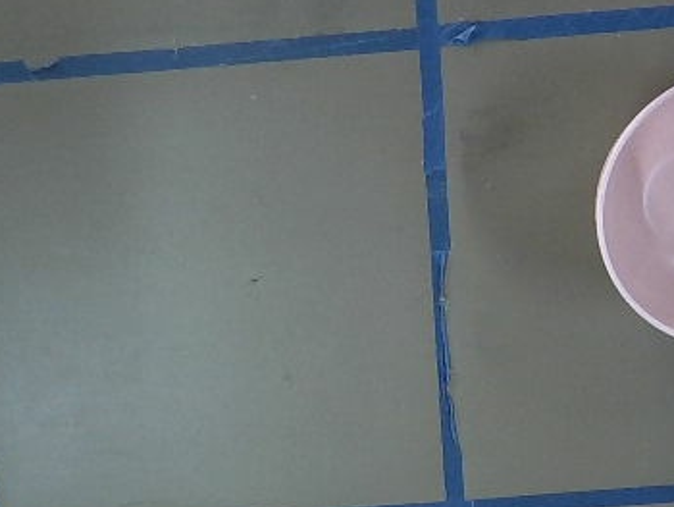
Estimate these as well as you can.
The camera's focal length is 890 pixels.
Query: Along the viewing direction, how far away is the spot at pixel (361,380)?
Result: Looks like 44.8 centimeters.
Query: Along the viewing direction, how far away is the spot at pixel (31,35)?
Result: Looks like 42.8 centimeters.
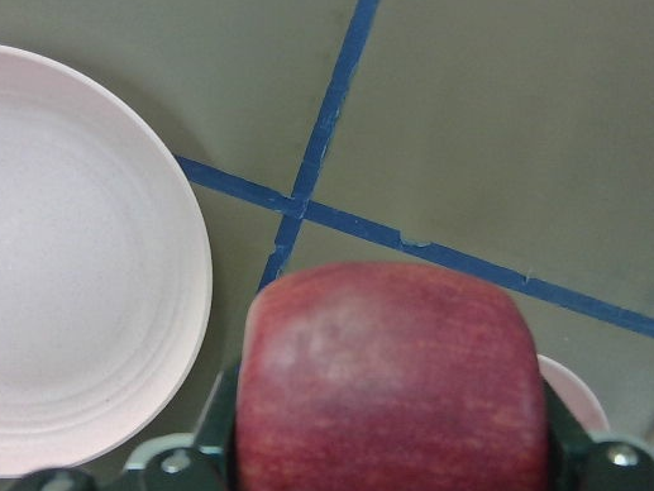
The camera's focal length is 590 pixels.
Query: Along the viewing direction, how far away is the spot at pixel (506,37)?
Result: Looks like 28.7 centimeters.
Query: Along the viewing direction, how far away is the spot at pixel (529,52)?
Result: Looks like 28.9 centimeters.
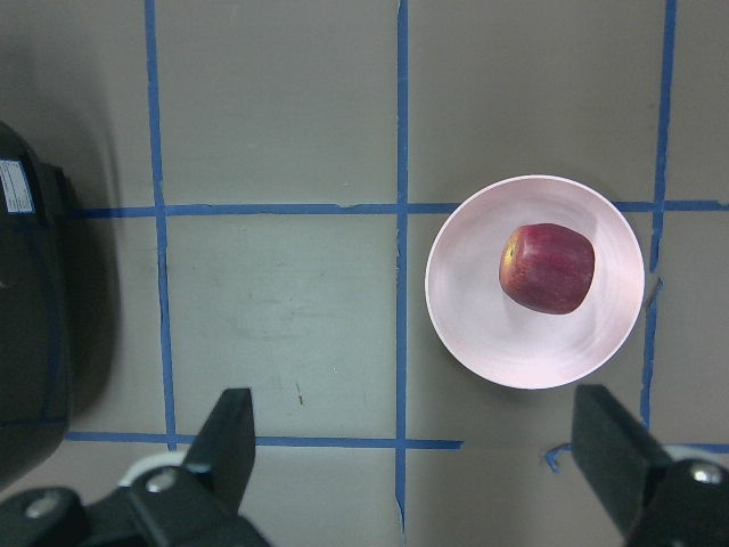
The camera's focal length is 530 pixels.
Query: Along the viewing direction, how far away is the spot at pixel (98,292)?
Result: Looks like 53.5 centimeters.
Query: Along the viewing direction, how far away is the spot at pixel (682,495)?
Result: Looks like 9.0 centimeters.
